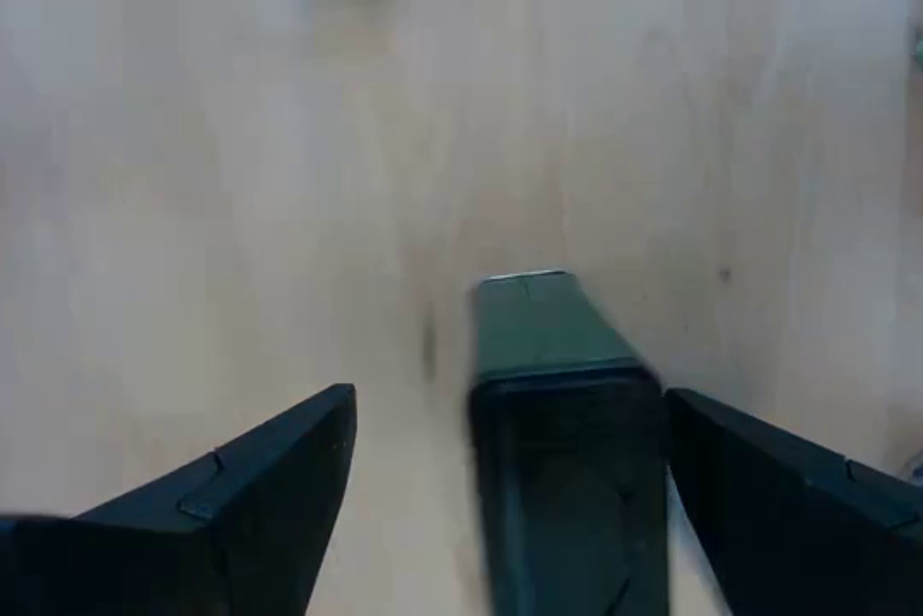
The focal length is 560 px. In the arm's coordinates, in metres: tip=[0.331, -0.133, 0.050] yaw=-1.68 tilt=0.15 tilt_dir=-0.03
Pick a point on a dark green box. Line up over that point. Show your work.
Dark green box: at (563, 445)
Where the gripper would land: (507, 410)
Gap right in the image: about 0.007 m
Gap up in the image: about 0.004 m
Image right, in the arm's axes = (cos(yaw), sin(yaw)) = (cos(-1.68), sin(-1.68)) = (-0.109, -0.994)
Image up, in the arm's axes = (-sin(yaw), cos(yaw)) = (0.994, -0.109)
Move = gap right * image right + gap up * image up = 0.007 * (-0.109, -0.994) + 0.004 * (0.994, -0.109) = (0.003, -0.007) m
Target = tip + move = (0.331, -0.133) + (0.003, -0.007) = (0.334, -0.140) m
Length of the move = sqrt(0.003^2 + (-0.007)^2) = 0.008 m
Lined up before the move (within 0.02 m)? 0.008 < 0.02, so yes
